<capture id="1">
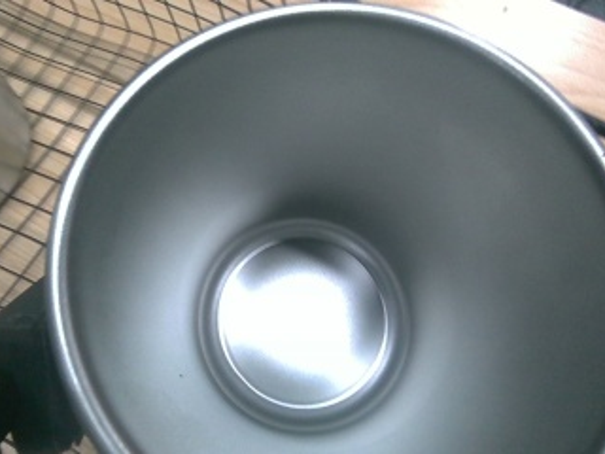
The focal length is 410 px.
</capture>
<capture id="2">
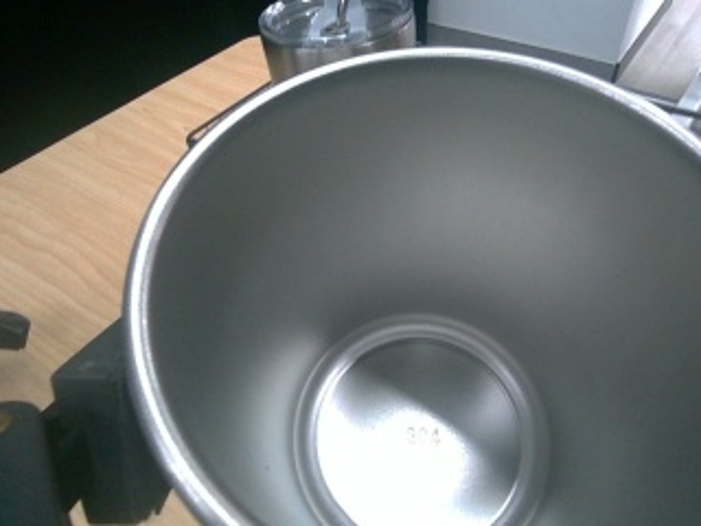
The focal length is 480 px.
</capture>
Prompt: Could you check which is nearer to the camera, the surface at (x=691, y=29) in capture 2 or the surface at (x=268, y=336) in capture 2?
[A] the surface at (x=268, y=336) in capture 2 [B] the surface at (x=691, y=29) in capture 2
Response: A

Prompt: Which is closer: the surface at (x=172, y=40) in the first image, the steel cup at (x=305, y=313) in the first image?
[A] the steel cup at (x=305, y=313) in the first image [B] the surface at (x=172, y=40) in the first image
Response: A

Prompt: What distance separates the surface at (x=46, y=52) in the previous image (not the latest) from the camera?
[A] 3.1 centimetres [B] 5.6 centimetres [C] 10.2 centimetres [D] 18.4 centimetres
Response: D

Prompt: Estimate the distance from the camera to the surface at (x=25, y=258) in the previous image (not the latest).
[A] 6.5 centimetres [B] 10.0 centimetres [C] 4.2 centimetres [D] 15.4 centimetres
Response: D

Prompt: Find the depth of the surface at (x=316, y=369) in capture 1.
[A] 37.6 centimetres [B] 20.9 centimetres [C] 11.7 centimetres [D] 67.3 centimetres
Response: C

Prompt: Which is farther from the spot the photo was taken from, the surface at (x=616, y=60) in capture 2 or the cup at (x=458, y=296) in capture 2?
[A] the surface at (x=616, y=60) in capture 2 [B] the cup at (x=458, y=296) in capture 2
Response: A

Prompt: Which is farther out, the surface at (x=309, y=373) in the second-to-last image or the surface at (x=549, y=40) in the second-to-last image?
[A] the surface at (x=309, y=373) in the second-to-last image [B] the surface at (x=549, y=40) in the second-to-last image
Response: B

